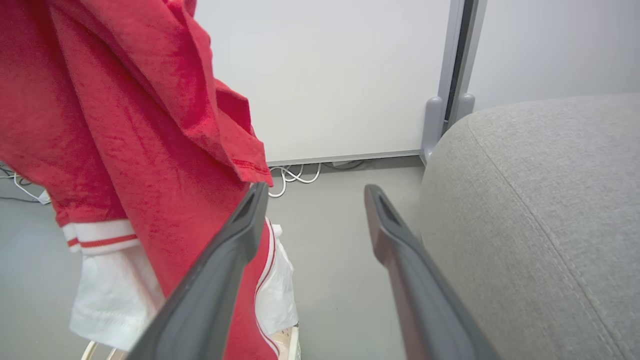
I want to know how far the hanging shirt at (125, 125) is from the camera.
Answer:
4.7 inches.
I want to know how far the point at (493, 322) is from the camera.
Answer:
8.5 inches.
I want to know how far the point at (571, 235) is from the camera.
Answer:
7.1 inches.
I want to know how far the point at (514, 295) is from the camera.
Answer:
7.8 inches.
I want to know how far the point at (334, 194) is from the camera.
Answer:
30.3 inches.
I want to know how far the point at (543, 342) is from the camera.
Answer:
6.5 inches.
